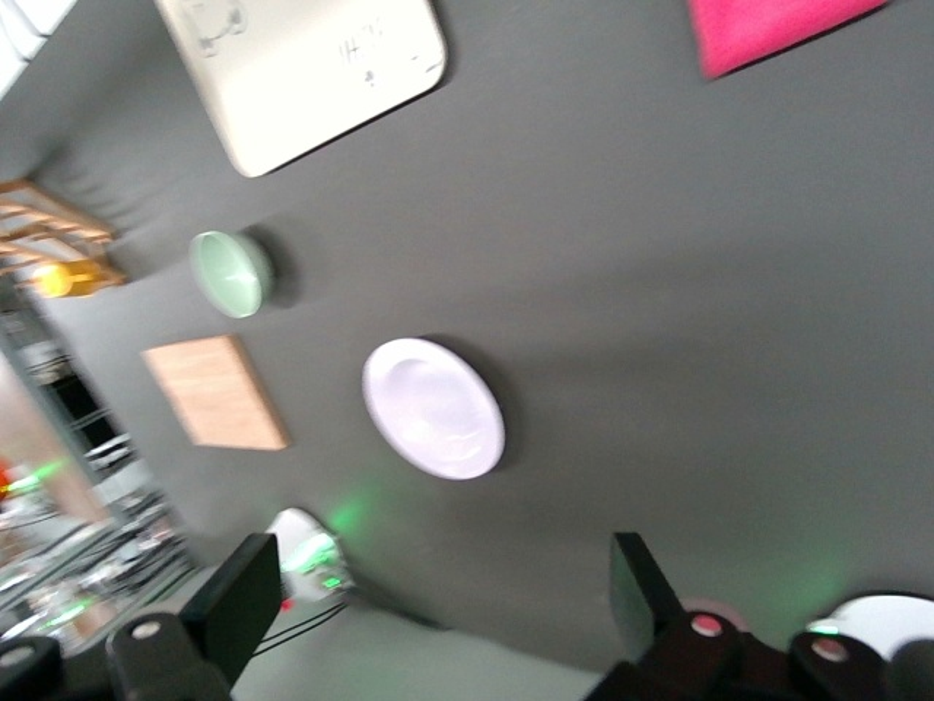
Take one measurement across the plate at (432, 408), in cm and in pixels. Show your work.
Actual size: about 22.3 cm
Edges: (375, 350), (492, 468)
Size in the image = sqrt((492 - 375)^2 + (468 - 350)^2) = 166 px
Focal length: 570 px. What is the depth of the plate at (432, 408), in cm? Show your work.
Distance from the camera = focal length * actual size / size in the image = 570 * 22.3 / 166 = 76.6 cm
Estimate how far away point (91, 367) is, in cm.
146.3
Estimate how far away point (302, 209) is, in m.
0.76
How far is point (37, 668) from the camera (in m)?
0.10
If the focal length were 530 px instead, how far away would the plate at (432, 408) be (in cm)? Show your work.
Distance from the camera = focal length * actual size / size in the image = 530 * 22.3 / 166 = 71.2 cm
